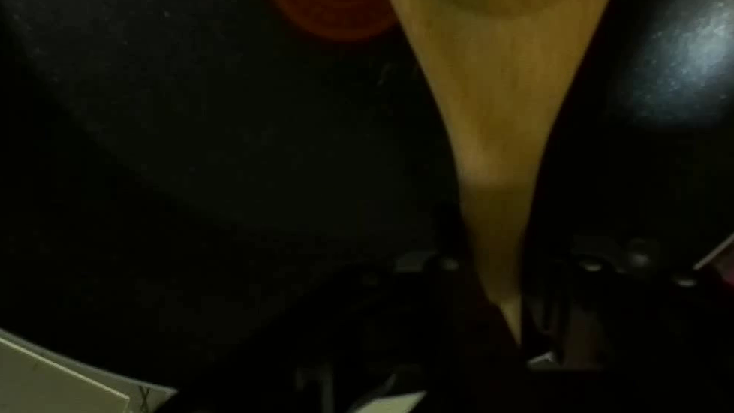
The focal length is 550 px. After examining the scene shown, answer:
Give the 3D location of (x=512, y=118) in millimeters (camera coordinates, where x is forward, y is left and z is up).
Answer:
(135, -36, 22)

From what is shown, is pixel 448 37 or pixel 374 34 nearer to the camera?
pixel 448 37

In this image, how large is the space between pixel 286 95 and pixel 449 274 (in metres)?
0.08

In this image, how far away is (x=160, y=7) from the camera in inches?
5.97

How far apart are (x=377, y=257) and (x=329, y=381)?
10.0 centimetres

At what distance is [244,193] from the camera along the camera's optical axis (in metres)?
0.19

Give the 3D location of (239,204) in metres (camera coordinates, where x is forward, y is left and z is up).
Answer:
(0.188, 0.043, 0.001)

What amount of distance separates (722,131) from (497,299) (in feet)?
0.28

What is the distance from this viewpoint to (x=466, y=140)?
0.455 feet

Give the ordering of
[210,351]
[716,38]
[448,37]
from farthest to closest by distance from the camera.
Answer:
[210,351]
[716,38]
[448,37]

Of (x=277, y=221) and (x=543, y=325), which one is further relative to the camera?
(x=277, y=221)

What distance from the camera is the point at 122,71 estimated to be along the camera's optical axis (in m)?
0.16

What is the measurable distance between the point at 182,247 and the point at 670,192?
15.8cm

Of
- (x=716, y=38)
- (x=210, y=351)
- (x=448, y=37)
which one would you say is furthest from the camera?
(x=210, y=351)

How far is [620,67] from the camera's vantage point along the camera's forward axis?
0.558 feet

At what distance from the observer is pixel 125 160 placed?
6.90 inches

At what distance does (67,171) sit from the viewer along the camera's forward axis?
168mm

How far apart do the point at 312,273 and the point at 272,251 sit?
0.02m

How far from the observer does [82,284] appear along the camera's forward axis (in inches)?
6.61

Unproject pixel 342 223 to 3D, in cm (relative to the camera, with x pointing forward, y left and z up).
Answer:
(19.5, 0.9, -0.6)

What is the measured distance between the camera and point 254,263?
0.636 ft

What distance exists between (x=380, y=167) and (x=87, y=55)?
93mm

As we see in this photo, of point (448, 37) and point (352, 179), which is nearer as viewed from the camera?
point (448, 37)
